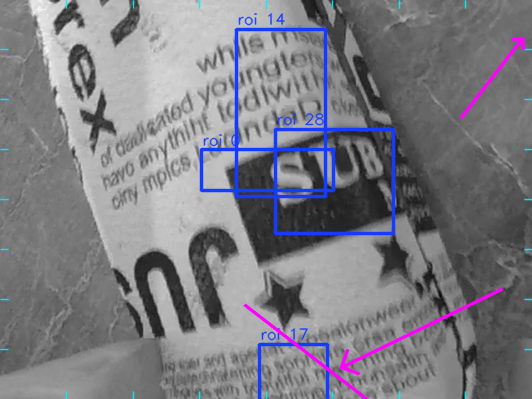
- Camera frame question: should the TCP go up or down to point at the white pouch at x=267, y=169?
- up
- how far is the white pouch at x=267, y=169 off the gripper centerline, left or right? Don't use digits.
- left one centimetre
